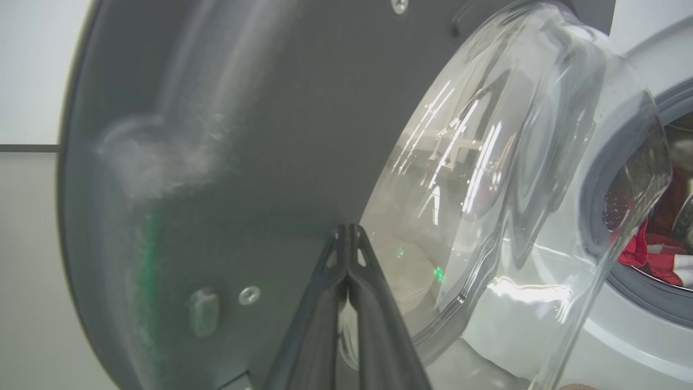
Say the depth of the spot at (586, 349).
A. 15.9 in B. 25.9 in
A
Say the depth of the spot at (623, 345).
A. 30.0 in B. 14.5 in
B
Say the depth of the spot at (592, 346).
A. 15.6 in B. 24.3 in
A
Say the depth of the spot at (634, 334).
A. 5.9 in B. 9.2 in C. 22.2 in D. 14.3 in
D
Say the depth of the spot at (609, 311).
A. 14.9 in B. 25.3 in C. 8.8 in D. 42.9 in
A
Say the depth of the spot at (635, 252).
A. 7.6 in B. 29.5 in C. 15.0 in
C
